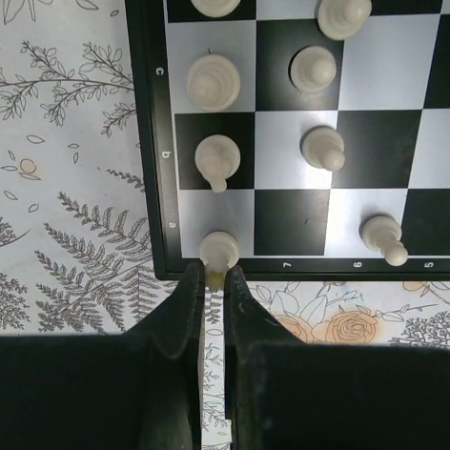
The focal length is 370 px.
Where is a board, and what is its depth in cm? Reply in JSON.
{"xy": [421, 101], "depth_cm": 13.9}
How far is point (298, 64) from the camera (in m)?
0.132
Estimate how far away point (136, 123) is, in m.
0.165
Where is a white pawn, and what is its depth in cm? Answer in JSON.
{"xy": [345, 11], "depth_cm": 11.5}
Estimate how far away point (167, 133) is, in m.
0.150
